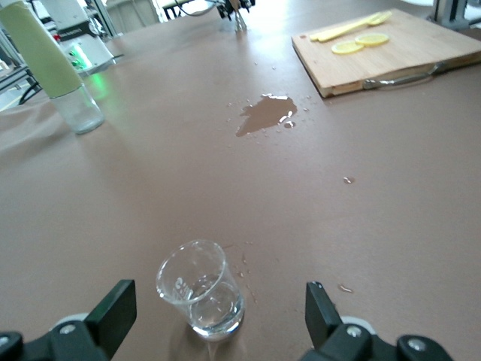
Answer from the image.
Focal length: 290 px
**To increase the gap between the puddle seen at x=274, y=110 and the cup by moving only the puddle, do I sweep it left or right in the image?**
right

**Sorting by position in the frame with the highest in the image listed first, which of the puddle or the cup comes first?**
the puddle

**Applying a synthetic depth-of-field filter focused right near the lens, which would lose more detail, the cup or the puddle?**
the puddle

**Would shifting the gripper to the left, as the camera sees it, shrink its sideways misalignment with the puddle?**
no

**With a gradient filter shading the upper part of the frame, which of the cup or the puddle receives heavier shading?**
the puddle

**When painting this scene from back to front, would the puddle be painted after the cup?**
no

